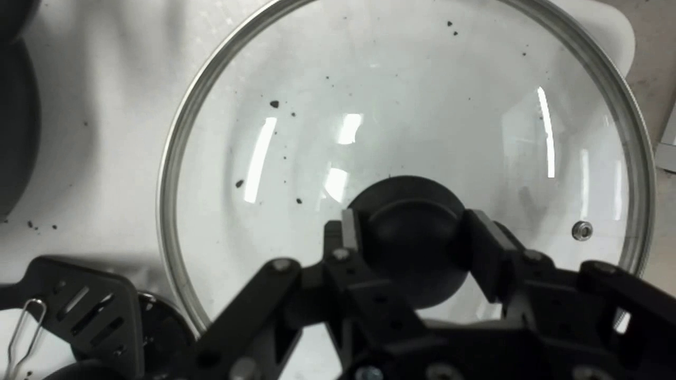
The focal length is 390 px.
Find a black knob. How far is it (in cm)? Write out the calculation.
Pixel: (412, 248)
Opposite edges: (398, 176), (434, 305)
Size in pixels = √((434 - 398)² + (305 - 176)²) = 134 px
Physical size ≈ 5.6 cm
Distance = focal length · physical size / size in pixels = 390 · 5.6 / 134 = 16.3 cm
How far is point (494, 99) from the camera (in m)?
0.273
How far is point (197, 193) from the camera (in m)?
0.282
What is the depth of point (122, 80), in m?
0.256
